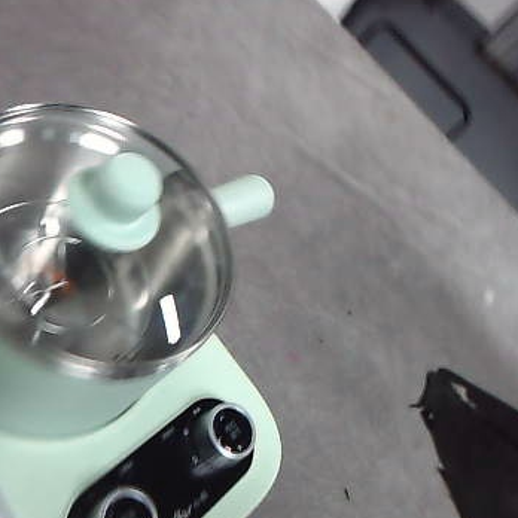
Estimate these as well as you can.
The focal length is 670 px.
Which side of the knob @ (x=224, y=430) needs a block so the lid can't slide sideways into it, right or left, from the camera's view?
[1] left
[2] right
[1] left
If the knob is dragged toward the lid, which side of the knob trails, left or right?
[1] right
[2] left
[1] right
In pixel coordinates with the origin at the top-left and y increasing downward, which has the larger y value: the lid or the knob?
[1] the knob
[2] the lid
[1] the knob
